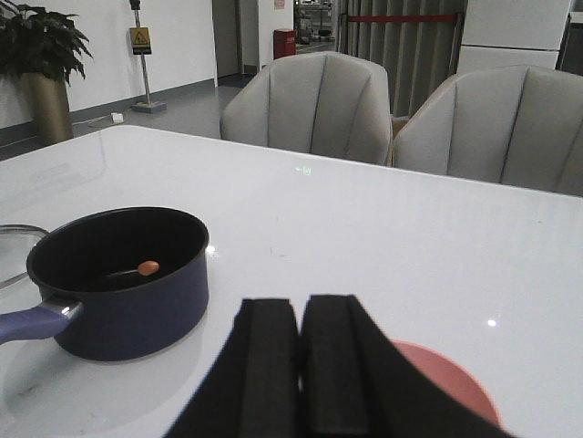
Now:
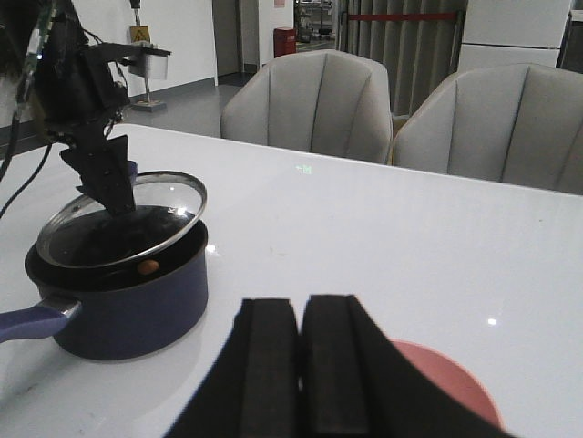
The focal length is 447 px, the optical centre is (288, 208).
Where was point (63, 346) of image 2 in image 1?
[64, 346]
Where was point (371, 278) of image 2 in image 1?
[371, 279]
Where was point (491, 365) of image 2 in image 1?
[491, 366]
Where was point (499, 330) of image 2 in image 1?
[499, 331]
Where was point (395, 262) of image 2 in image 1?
[395, 263]
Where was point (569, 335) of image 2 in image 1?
[569, 336]
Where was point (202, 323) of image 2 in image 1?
[203, 323]
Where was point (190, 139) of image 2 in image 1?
[190, 140]
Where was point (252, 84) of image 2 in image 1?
[252, 85]
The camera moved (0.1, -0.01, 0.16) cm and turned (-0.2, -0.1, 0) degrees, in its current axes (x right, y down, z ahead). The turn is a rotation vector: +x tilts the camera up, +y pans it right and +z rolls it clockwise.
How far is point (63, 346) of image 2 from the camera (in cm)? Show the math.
Same point in image 1: (64, 346)
Lens distortion: small
Corrected for the turn = (64, 346) rotated by (0.2, 0.1, 0) degrees = (65, 344)
Disparity in x = 65 - 63 = 2 px, too small to triangulate
Depth ≈ 42.8 cm
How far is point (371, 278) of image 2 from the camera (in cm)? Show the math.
Same point in image 1: (371, 279)
Lens distortion: small
Corrected for the turn = (371, 279) rotated by (0.2, 0.1, 0) degrees = (372, 277)
Disparity in x = 372 - 371 = 1 px, too small to triangulate
Depth ≈ 54.8 cm
